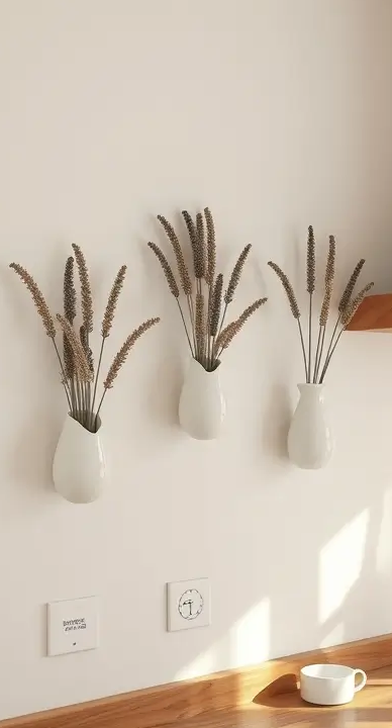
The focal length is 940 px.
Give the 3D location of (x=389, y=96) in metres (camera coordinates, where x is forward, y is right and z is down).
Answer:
(1.93, 0.40, -0.55)

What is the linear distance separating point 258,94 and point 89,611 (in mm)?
968

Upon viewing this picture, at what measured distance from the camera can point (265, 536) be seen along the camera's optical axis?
1.73 metres

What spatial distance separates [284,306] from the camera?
1.76 metres

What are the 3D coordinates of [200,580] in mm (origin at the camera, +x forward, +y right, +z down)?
(1637, 8, 378)

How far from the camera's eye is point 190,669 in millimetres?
1628

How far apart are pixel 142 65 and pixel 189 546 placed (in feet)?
2.72

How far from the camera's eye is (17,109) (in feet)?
4.72

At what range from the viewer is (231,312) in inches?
66.0

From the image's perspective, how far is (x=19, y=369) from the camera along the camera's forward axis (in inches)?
56.5

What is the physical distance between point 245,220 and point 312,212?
171 millimetres

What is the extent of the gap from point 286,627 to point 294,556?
13 centimetres

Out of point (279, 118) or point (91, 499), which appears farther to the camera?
point (279, 118)

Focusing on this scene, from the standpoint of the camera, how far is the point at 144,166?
1.58 metres

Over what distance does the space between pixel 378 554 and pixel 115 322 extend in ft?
2.55

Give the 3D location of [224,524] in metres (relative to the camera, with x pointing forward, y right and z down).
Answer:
(1.68, 0.05, 0.29)

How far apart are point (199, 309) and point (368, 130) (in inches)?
23.9

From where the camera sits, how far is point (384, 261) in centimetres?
191

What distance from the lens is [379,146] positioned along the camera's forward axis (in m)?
1.92

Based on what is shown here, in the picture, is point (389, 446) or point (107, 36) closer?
point (107, 36)
